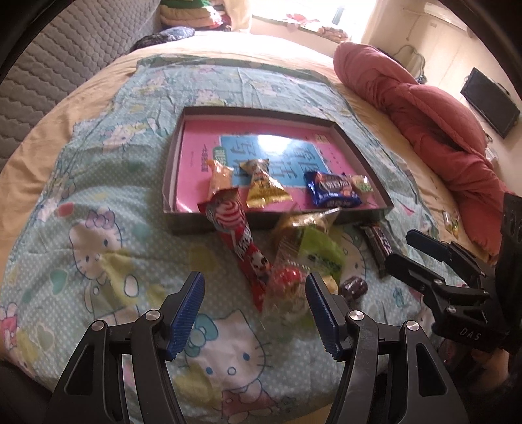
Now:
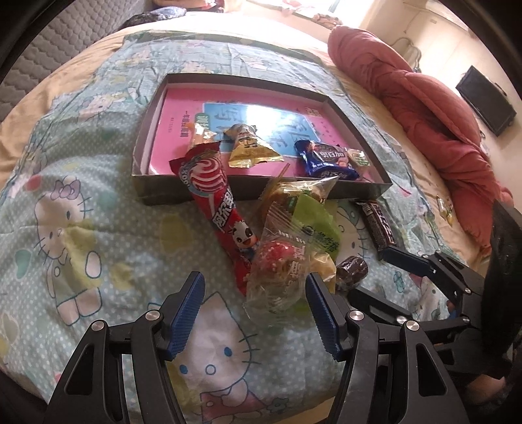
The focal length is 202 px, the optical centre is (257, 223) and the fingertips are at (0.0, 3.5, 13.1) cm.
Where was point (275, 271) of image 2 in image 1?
[285, 291]
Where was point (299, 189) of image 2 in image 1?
[306, 223]
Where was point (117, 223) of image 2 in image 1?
[152, 251]
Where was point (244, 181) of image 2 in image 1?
[259, 216]
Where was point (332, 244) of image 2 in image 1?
[336, 266]
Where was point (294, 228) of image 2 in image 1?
[301, 257]
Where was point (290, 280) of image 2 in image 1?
[297, 299]
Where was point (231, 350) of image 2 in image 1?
[249, 355]
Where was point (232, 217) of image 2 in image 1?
[250, 249]
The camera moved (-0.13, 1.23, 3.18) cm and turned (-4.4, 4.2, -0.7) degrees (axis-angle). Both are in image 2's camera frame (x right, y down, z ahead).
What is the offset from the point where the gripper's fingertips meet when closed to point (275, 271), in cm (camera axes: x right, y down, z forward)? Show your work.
Match in image 1: (285, 291)
Lens distortion: small
With the camera's turn undone = (285, 291) rotated by (4.4, -4.2, 0.7) degrees = (269, 274)
Disparity in x = 269 - 275 = -6 px, too small to triangulate
Estimated depth ≈ 12.0 cm
Right of the camera = (x - centre x) * depth / focal length = (275 - 257) * 12.0 / 202 = 1.1 cm
Down from the camera = (y - centre y) * depth / focal length = (271 - 223) * 12.0 / 202 = 2.9 cm
From the fingertips = (right, down, depth) - fingertips = (1.1, 2.9, 12.0) - (0.0, 3.5, 13.1) = (1.1, -0.6, -1.1) cm
Between the fingers? yes
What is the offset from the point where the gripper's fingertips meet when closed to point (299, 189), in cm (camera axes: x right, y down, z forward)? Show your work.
Match in image 1: (306, 223)
Lens distortion: too large to triangulate
Estimated depth ≈ 15.2 cm
Right of the camera ≈ 3.3 cm
Down from the camera ≈ -2.7 cm
From the fingertips = (right, down, depth) - fingertips = (3.3, -2.7, 15.2) - (0.0, 3.5, 13.1) = (3.3, -6.2, 2.1) cm
Between the fingers? no
